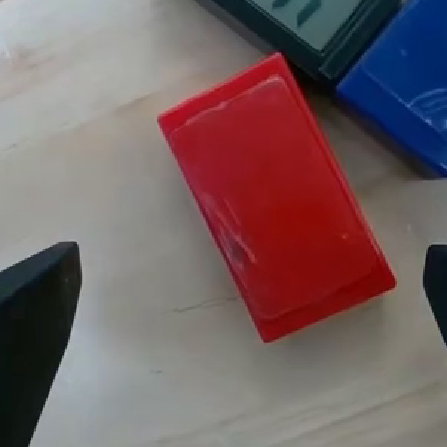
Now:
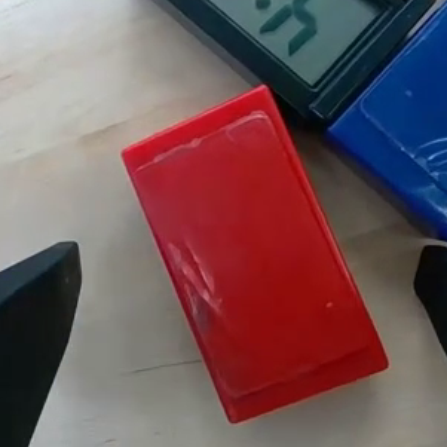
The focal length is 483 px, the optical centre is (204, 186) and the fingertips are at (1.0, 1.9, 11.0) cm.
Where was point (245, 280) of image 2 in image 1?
[270, 220]
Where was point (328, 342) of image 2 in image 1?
[343, 267]
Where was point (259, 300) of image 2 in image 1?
[282, 236]
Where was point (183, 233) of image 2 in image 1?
[215, 183]
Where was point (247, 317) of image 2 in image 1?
[273, 251]
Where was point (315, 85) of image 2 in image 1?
[322, 50]
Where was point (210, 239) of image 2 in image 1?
[238, 187]
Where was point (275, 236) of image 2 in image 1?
[294, 181]
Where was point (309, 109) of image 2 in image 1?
[318, 71]
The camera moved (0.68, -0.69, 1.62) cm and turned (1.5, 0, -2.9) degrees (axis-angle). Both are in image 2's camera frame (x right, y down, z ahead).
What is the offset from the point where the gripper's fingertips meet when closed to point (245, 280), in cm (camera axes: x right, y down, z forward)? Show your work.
Match in image 1: (270, 220)
Lens distortion: small
Corrected for the turn = (270, 220) rotated by (-1.5, 0, 2.9) degrees = (268, 236)
Disparity in y = 236 - 280 = -44 px
Pixels from centre = 236 - 186 = 50 px
Depth = (focal length · move down - pixels from centre · move ahead) / disparity = (483 · (-0.69) - 50 · 1.62) / (-44) = (-333.27 - 81) / (-44) = -414.27 / (-44) = 9.4 cm
Right of the camera = (x - centre x) · depth / focal length = (245 - 204) · 9.4 / 483 = 0.8 cm
Down from the camera = (y - centre y) · depth / focal length = (280 - 186) · 9.4 / 483 = 1.8 cm
Offset = (right, down, depth) - fingertips = (0.8, 1.8, 9.4) - (1.0, 1.9, 11.0) = (-0.2, -0.1, -1.6) cm
Between the fingers? yes
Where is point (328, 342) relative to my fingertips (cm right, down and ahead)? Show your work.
Match in image 1: (343, 267)
Lens distortion: small
Corrected for the turn = (343, 267) rotated by (-1.5, 0, 2.9) degrees = (339, 287)
Disparity in y = 287 - 342 = -55 px
Pixels from centre = 287 - 186 = 101 px
Depth = (focal length · move down - pixels from centre · move ahead) / disparity = (483 · (-0.69) - 101 · 1.62) / (-55) = (-333.27 - 163.62) / (-55) = -496.89 / (-55) = 9.0 cm
Right of the camera = (x - centre x) · depth / focal length = (328 - 204) · 9.0 / 483 = 2.3 cm
Down from the camera = (y - centre y) · depth / focal length = (342 - 186) · 9.0 / 483 = 2.9 cm
Offset = (right, down, depth) - fingertips = (2.3, 2.9, 9.0) - (1.0, 1.9, 11.0) = (1.3, 1.0, -2.0) cm
Between the fingers? yes
